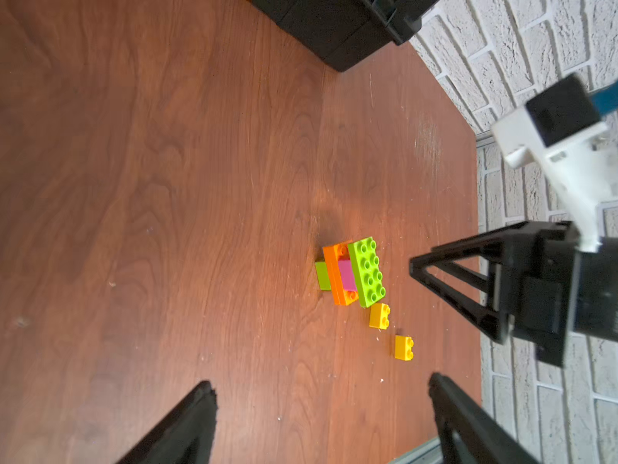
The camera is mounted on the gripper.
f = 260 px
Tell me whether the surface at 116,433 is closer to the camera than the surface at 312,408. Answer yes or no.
Yes
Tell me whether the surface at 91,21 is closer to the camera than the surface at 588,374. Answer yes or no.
Yes
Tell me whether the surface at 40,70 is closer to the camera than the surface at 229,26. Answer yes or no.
Yes
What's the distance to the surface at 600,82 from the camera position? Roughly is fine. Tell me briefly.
I'd estimate 22 inches.
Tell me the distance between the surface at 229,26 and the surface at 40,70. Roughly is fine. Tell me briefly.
Roughly 6 inches in a straight line.
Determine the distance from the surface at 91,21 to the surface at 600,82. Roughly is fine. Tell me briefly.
About 36 inches.
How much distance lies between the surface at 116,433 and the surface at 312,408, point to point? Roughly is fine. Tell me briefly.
Approximately 7 inches.
